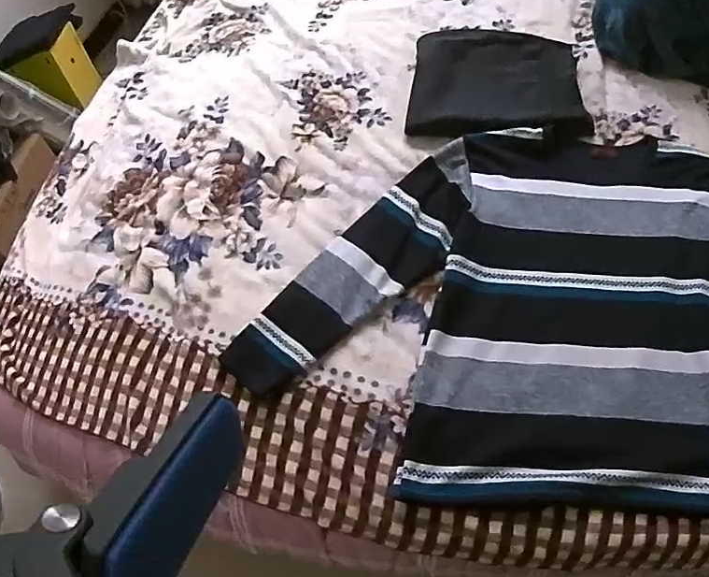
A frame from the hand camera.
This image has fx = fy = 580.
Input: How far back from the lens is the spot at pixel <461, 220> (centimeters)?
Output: 83 cm
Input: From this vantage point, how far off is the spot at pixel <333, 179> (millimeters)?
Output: 920 mm
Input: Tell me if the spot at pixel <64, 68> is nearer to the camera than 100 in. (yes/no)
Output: yes
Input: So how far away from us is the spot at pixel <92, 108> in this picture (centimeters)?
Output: 121 cm
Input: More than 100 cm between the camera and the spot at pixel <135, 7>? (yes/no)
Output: yes
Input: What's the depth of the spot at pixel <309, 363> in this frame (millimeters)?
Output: 767 mm
